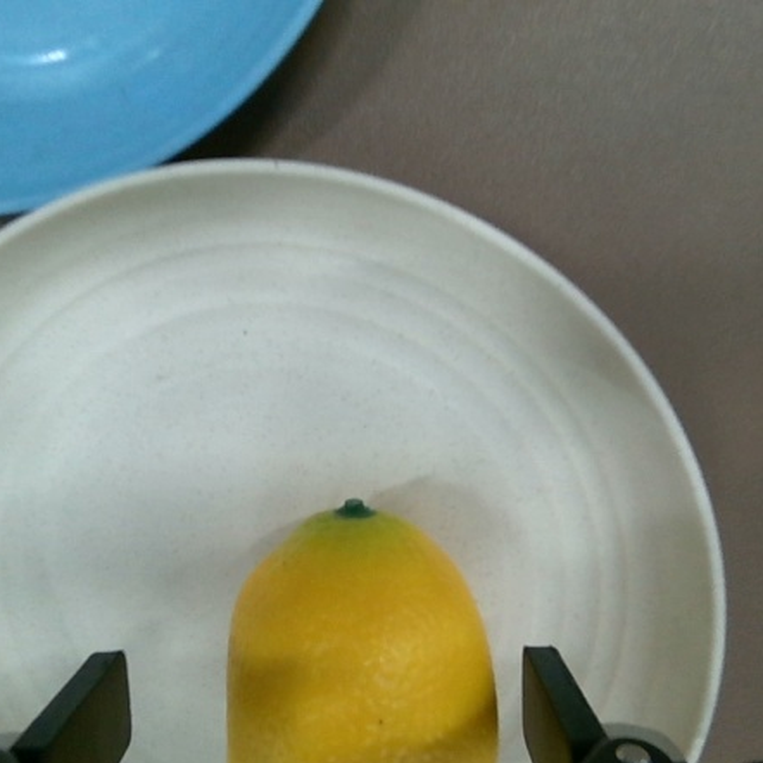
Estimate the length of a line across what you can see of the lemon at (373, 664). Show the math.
True size ≈ 5.5 cm
Edge pixels: (227, 664), (491, 664)
Size in the image = 491 - 227 = 264 px
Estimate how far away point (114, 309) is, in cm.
16.1
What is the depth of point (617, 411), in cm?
15.1
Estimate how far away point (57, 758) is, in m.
0.115
